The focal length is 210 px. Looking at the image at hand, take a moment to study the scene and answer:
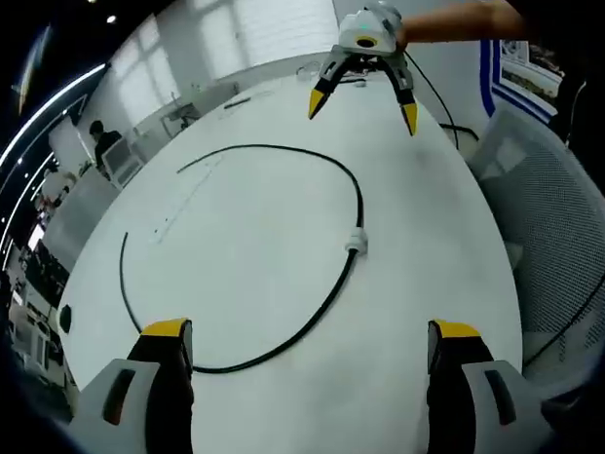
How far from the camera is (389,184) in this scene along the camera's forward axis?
0.297 metres

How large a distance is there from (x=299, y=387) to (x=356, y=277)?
0.426ft

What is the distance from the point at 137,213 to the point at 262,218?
0.427 meters

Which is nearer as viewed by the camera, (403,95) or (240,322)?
(240,322)

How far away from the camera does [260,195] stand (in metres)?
0.344

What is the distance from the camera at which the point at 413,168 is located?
31.2cm

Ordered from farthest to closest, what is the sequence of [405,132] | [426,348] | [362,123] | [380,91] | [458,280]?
[380,91] > [362,123] > [405,132] > [458,280] > [426,348]

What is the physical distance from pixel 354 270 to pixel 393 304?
58 millimetres

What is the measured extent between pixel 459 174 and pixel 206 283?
443mm

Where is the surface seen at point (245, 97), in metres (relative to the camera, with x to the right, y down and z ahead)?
(-0.376, -0.832, 1.103)

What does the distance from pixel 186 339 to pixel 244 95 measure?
1.505 metres

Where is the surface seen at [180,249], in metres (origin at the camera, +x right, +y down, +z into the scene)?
(-0.206, 0.038, 0.303)

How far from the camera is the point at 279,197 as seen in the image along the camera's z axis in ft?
1.080

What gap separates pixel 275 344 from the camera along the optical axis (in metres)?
0.182

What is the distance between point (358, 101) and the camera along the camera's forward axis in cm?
60.0

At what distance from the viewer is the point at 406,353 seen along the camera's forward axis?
14.8cm

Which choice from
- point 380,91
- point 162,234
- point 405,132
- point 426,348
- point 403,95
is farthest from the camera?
point 380,91

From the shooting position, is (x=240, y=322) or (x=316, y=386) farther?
(x=240, y=322)

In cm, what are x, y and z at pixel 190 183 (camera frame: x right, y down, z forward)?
(-27.7, -10.8, 44.8)

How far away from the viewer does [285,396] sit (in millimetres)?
145

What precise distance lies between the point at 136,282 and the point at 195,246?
0.151 metres

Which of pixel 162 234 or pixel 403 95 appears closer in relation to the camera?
pixel 403 95

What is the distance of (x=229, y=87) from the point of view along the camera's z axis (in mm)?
2260
